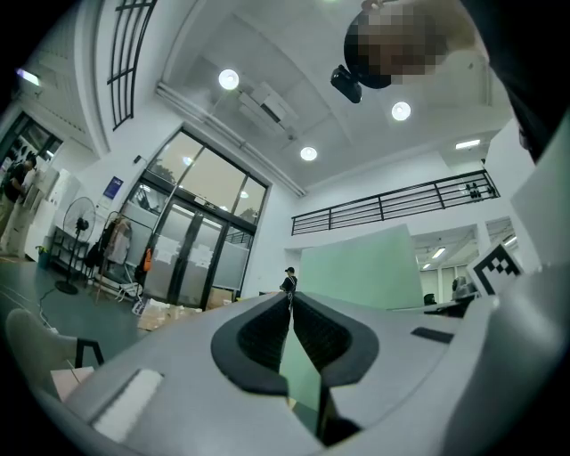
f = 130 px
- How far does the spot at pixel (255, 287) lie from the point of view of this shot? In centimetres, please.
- 339.8 centimetres.
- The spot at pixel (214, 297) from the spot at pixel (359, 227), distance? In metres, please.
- 3.606 metres.
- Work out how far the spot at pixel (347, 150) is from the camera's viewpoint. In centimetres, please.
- 389.4 centimetres.
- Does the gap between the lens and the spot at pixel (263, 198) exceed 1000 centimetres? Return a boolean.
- False
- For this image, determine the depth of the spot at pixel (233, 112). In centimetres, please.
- 320.5 centimetres.
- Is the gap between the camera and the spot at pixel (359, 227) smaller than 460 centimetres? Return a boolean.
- True
